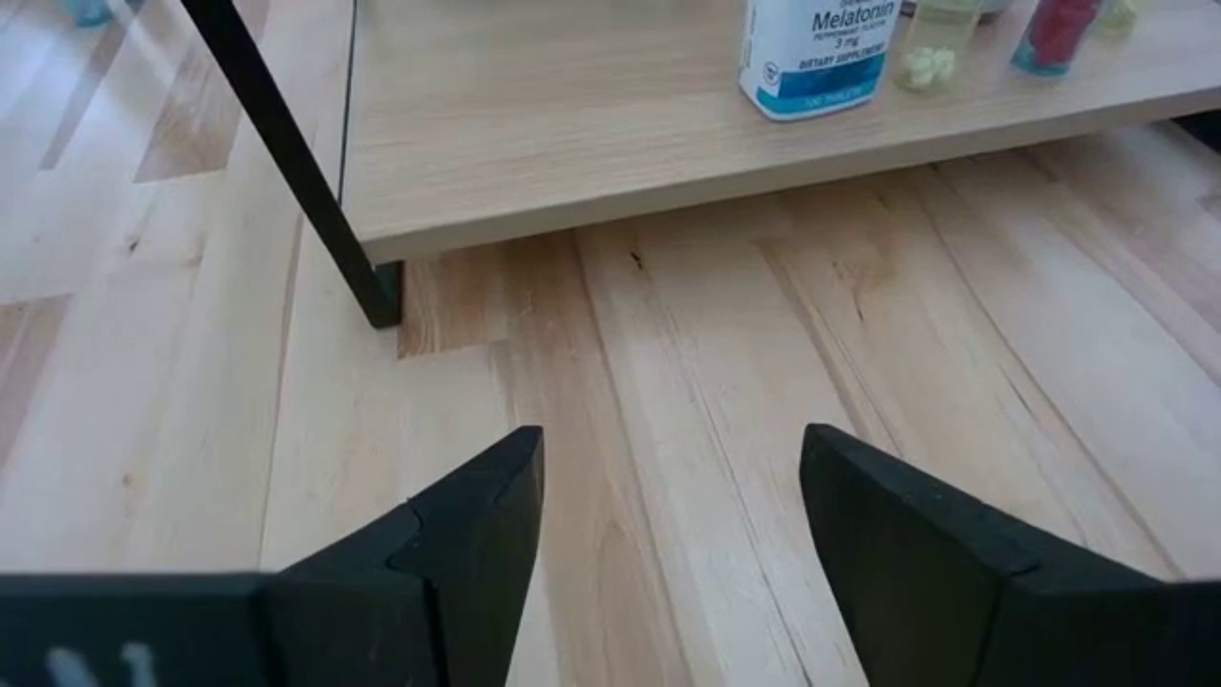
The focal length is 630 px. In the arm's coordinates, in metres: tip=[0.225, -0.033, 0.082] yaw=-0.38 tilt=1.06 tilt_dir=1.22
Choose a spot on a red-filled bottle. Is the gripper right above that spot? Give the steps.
Red-filled bottle: pixel (1040, 46)
Where the gripper would land: (680, 618)
Offset right in the image: about 0.161 m
Offset up in the image: about 0.204 m
Image right, in the arm's axes = (cos(yaw), sin(yaw)) = (cos(-0.38), sin(-0.38)) = (0.929, -0.371)
Image up, in the arm's axes = (-sin(yaw), cos(yaw)) = (0.371, 0.929)
Move = offset right * image right + offset up * image up = 0.161 * (0.929, -0.371) + 0.204 * (0.371, 0.929) = (0.225, 0.130) m
Target = tip + move = (0.225, -0.033) + (0.225, 0.130) = (0.450, 0.097) m
Length of the move = sqrt(0.225^2 + 0.130^2) = 0.260 m
Lined up (within 0.02 m)? 0.260 >= 0.02, so no
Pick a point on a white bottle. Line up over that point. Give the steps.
White bottle: pixel (815, 41)
Where the gripper would land: (680, 618)
Offset right in the image: about 0.056 m
Offset up in the image: about 0.165 m
Image right, in the arm's axes = (cos(yaw), sin(yaw)) = (cos(-0.38), sin(-0.38)) = (0.929, -0.371)
Image up, in the arm's axes = (-sin(yaw), cos(yaw)) = (0.371, 0.929)
Move = offset right * image right + offset up * image up = 0.056 * (0.929, -0.371) + 0.165 * (0.371, 0.929) = (0.113, 0.133) m
Target = tip + move = (0.225, -0.033) + (0.113, 0.133) = (0.338, 0.100) m
Length of the move = sqrt(0.113^2 + 0.133^2) = 0.175 m
Lined up to begin with (within 0.02 m)? 0.175 >= 0.02, so no
